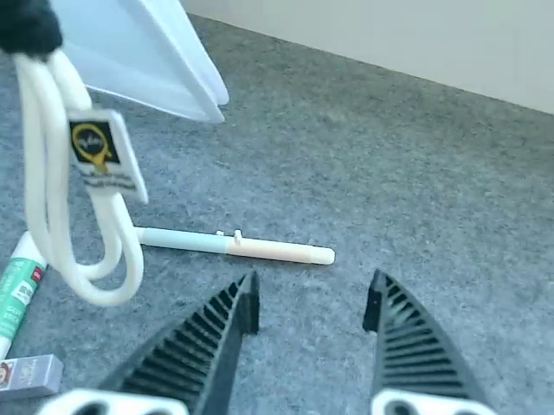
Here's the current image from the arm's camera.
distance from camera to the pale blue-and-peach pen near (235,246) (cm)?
approx. 26.0 centimetres
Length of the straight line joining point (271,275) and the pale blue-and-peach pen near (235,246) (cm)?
approx. 3.1 centimetres
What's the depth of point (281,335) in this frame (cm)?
approx. 22.9 centimetres
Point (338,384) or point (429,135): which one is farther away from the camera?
point (429,135)
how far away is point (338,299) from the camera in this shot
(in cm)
approx. 24.8 centimetres
